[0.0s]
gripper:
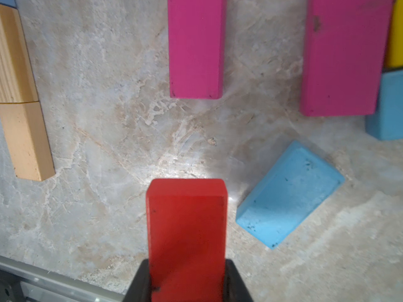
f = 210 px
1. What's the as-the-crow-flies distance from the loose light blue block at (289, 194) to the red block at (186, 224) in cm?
roughly 7.1 cm
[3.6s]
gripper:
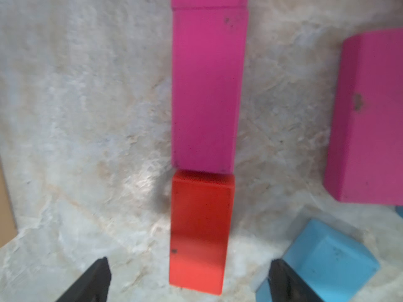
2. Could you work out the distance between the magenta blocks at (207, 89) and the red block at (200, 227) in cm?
roughly 6.1 cm
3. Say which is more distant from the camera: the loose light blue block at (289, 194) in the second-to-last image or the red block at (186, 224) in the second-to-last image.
the loose light blue block
